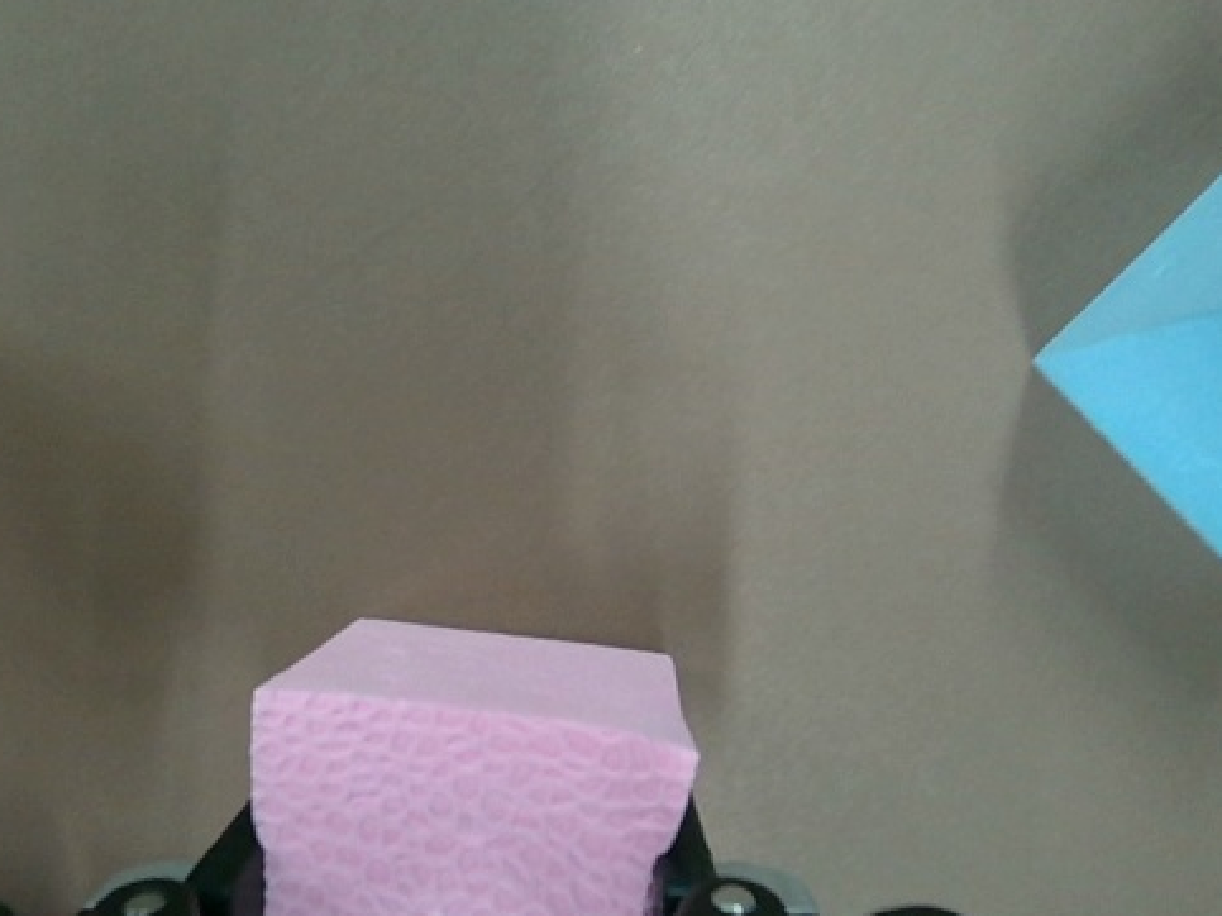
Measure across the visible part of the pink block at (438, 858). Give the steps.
True span ~ 4.9 cm
Endpoints: (265, 844), (651, 876)
Span in the image = sqrt((651 - 265)**2 + (876 - 844)**2) = 387 px
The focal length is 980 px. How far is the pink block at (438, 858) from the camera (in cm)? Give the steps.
Depth = focal length * true span / span in the image = 980 * 4.9 / 387 = 12.4 cm
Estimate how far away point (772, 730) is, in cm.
18.6
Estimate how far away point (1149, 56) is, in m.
0.190
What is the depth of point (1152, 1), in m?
0.190
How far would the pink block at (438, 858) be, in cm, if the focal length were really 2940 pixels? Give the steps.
Depth = focal length * true span / span in the image = 2940 * 4.9 / 387 = 37.2 cm
